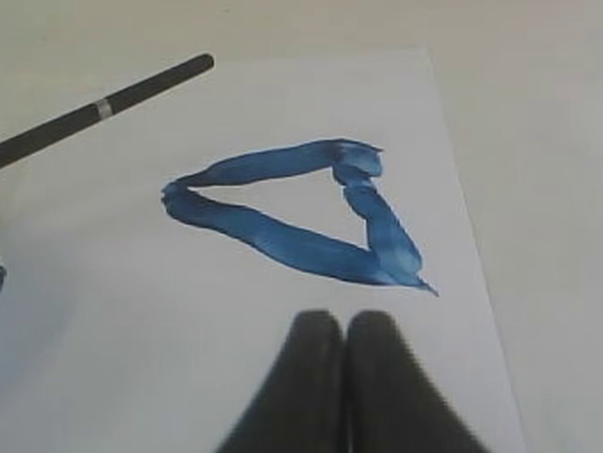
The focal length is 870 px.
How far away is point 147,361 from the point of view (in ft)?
1.105

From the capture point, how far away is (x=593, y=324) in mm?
328

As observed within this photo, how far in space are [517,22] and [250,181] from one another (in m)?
0.204

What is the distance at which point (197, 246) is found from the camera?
0.381 meters

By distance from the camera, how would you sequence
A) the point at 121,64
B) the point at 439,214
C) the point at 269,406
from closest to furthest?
the point at 269,406, the point at 439,214, the point at 121,64

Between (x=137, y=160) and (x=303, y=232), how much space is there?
104mm

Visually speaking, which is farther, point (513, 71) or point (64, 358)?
point (513, 71)

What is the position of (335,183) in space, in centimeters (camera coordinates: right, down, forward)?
(1.6, -2.0, 40.4)

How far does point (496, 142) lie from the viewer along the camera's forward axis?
417mm

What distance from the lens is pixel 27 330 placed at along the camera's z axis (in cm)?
35.6

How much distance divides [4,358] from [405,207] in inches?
6.89

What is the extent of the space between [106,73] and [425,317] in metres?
0.261

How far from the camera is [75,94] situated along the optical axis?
48.7 cm

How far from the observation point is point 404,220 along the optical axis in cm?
38.0

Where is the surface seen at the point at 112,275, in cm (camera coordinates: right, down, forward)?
(-8.0, 2.0, 37.4)

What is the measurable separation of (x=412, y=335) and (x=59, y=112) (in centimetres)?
24.8

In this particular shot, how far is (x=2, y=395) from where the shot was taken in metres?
0.332

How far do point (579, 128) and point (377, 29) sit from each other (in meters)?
0.147

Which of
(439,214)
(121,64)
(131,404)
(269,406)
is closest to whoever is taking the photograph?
(269,406)

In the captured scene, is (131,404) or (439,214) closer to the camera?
(131,404)

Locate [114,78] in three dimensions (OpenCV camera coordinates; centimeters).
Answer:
(-10.7, -8.5, 49.7)

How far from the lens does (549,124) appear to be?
0.423 meters

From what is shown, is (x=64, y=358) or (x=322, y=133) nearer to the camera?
(x=64, y=358)
